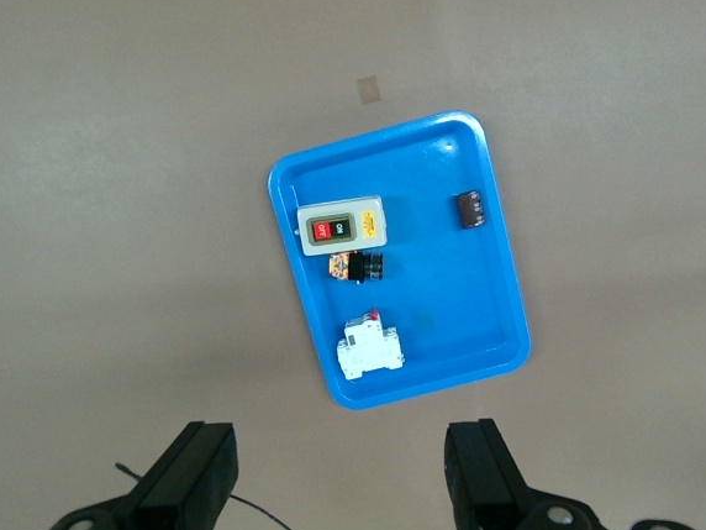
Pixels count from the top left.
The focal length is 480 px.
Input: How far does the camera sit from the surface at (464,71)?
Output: 22.5 inches.
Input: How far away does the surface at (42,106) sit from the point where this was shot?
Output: 23.7 inches.
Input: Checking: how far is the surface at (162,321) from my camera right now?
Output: 25.4 inches.
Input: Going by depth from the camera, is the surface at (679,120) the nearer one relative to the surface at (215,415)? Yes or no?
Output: Yes.
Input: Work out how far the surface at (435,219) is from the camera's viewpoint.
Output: 23.7 inches.
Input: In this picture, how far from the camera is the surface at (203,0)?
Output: 22.5 inches.
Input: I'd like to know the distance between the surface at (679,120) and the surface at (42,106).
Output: 31.0 inches.
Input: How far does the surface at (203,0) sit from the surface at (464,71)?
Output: 12.7 inches.
